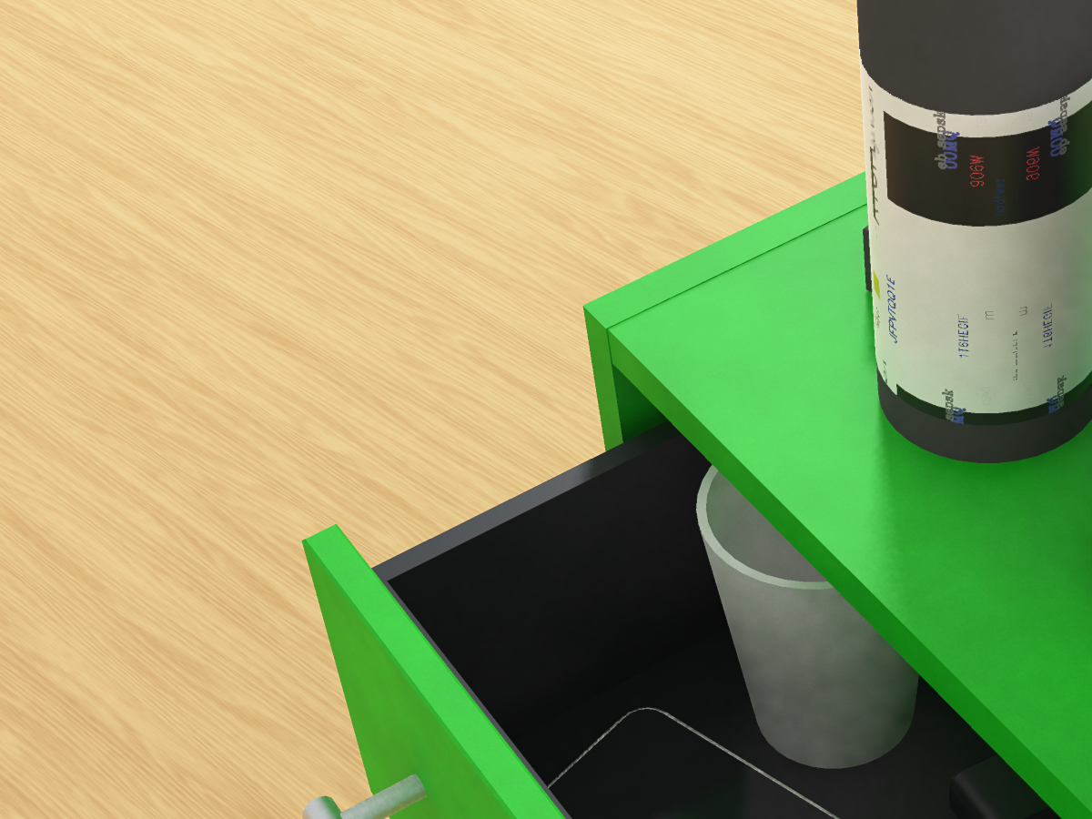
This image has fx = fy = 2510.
Query: What depth would a depth sensor at the camera report for point [965, 661]? I need it in cm. Just the number.
Result: 66.9
Query: Say the depth of point [571, 526]. I need it in cm. Just the number.
Result: 80.4
Query: Does the camera see point [724, 811] from a shorter distance than point [671, 225]?
Result: yes
